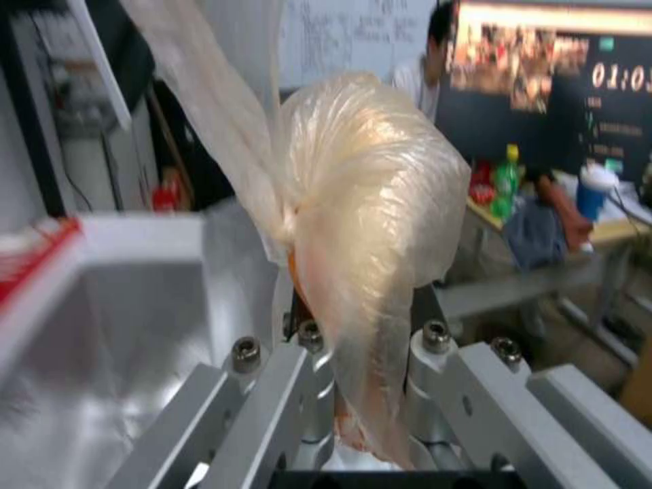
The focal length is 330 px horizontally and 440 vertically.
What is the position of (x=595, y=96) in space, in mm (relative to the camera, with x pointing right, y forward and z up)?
(828, 1022, 348)

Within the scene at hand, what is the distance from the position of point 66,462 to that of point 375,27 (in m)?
2.745

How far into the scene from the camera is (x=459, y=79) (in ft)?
3.502

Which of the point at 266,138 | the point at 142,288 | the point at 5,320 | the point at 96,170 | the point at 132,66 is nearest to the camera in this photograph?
the point at 266,138

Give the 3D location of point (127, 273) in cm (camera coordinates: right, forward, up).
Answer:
(-17.5, 28.5, -1.8)

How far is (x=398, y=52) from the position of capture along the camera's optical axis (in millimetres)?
2667

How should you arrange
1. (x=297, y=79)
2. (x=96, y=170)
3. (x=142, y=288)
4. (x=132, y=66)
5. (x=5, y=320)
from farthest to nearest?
(x=297, y=79)
(x=96, y=170)
(x=132, y=66)
(x=142, y=288)
(x=5, y=320)

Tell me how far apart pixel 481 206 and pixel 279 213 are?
3.626 ft

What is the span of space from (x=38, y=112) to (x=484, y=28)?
1.441 meters

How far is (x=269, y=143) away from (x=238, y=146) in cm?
1.0

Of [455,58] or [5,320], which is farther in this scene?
[455,58]

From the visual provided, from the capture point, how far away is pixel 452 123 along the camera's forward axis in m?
1.116

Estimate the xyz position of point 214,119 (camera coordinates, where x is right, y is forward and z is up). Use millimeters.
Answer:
(-37, 107, 31)

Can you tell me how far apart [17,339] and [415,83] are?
1.734 meters

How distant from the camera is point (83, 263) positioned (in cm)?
26.3

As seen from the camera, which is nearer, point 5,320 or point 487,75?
point 5,320

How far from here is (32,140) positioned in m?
1.052

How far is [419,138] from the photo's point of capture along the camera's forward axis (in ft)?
0.377

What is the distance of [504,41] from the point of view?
40.08 inches

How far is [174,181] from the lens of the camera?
259.9 cm

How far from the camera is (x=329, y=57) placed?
8.326 ft

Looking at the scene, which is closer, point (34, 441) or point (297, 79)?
point (34, 441)

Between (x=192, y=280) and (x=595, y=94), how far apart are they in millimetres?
1249
